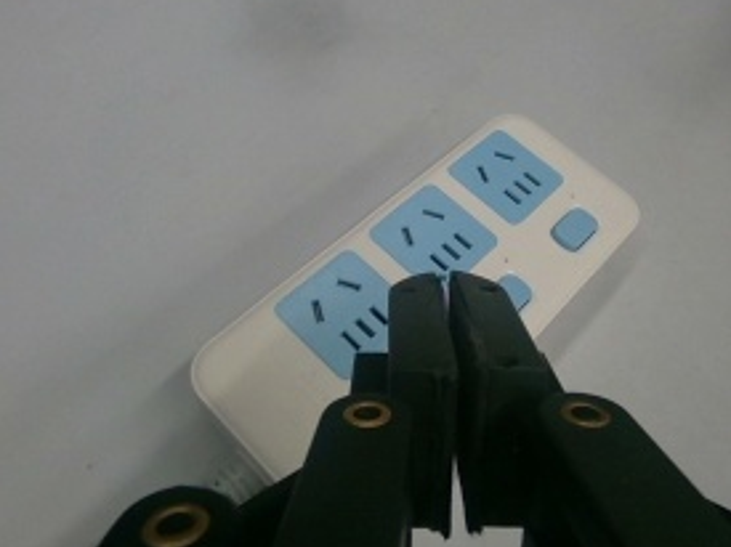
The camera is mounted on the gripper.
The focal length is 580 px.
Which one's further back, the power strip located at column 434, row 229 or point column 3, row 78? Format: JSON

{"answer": "point column 3, row 78"}

